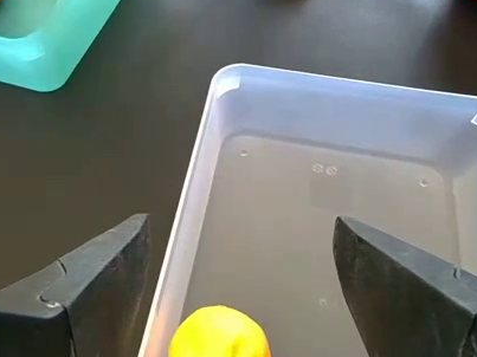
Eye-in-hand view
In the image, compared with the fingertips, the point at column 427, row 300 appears lower.
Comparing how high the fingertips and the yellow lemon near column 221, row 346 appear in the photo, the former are higher.
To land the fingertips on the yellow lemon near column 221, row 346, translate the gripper 0.0 in left, 3.4 in down and 1.8 in forward.
